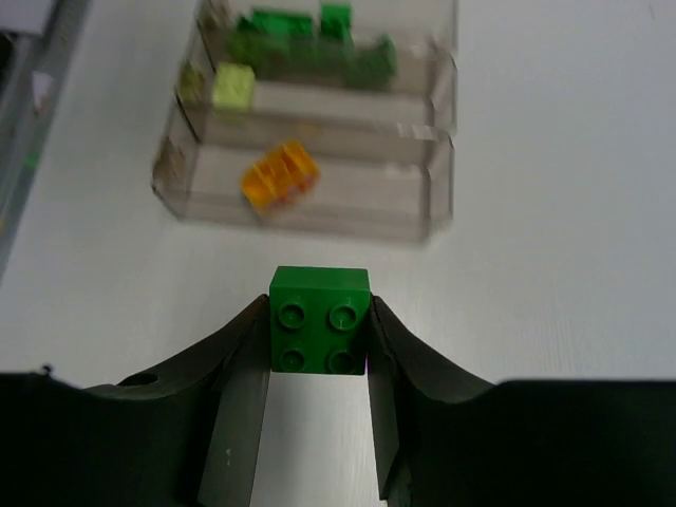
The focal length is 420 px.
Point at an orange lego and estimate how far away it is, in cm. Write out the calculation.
Location: (285, 173)
Opposite edges: (249, 199), (308, 157)
Size in pixels = √((308 - 249)² + (199 - 157)²) = 72 px
Physical size ≈ 6.2 cm
Distance = focal length × physical size / size in pixels = 420 × 6.2 / 72 = 36.2 cm
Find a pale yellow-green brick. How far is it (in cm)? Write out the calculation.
Location: (236, 79)
Opposite edges: (214, 84), (253, 88)
Size in pixels = √((253 - 214)² + (88 - 84)²) = 39 px
Physical size ≈ 3.6 cm
Distance = focal length × physical size / size in pixels = 420 × 3.6 / 39 = 38.8 cm
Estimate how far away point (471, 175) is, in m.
0.394
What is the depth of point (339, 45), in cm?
35.6
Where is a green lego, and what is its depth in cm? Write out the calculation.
Location: (318, 303)
Opposite edges: (317, 373), (320, 268)
Size in pixels = √((320 - 317)² + (373 - 268)²) = 105 px
Physical size ≈ 3.5 cm
Distance = focal length × physical size / size in pixels = 420 × 3.5 / 105 = 14.0 cm
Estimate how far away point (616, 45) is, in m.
0.449
